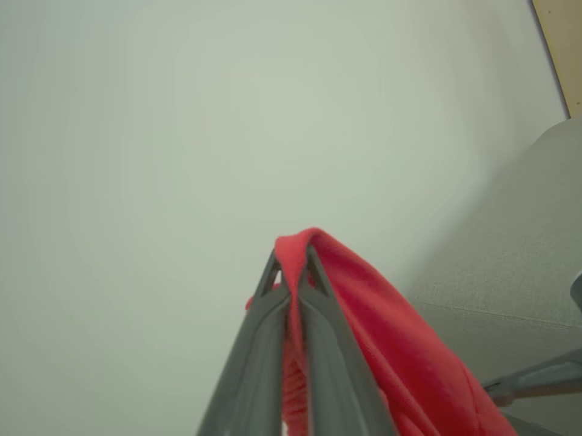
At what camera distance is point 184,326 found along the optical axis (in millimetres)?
630

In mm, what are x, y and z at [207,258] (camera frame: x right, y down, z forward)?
(-189, 92, 665)

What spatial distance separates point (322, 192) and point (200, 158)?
32.2 cm

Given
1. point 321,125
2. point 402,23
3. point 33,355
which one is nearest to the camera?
point 33,355

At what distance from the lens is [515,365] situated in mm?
448

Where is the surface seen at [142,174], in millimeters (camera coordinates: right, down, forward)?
(-309, -90, 619)

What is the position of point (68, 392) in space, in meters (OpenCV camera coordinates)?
(-0.426, 0.332, 0.531)

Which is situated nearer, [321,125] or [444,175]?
[321,125]

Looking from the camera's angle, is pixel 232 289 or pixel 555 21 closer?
pixel 232 289

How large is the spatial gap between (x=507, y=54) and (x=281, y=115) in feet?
3.844

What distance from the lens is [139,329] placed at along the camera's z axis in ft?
1.951

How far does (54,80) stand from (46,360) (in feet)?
1.731

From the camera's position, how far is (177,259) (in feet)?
2.095

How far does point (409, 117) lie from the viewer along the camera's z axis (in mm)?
946

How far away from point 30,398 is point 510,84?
1844 mm

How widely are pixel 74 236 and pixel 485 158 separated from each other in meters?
1.346

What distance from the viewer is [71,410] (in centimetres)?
52.8

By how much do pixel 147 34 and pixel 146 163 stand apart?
27.2cm

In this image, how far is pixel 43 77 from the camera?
548 millimetres

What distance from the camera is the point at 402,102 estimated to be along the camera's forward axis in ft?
3.064

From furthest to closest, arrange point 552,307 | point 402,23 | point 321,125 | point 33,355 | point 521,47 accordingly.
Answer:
point 521,47 > point 402,23 > point 321,125 > point 33,355 > point 552,307

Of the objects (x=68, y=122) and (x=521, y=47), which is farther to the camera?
(x=521, y=47)

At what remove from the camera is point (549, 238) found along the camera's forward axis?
511mm
